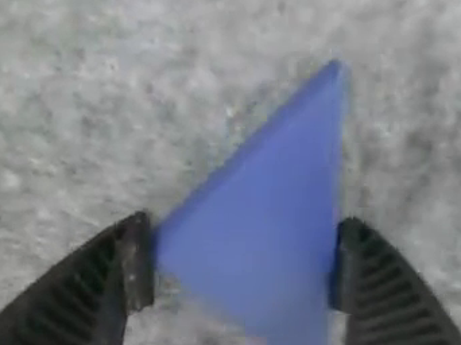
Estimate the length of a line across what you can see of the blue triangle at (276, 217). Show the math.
Actual span ≈ 3.1 cm
Opposite edges: (175, 209), (336, 223)
Apparent span = √((336 − 175)² + (223 − 209)²) = 162 px
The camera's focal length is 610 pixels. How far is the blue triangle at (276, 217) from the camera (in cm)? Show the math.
Distance from the camera = focal length × actual span ÷ apparent span = 610 × 3.1 ÷ 162 = 11.7 cm
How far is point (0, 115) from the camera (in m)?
0.108
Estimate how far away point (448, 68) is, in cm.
10.5
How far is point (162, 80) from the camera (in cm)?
10.6
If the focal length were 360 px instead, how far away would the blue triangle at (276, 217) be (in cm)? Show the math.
Distance from the camera = focal length × actual span ÷ apparent span = 360 × 3.1 ÷ 162 = 6.9 cm
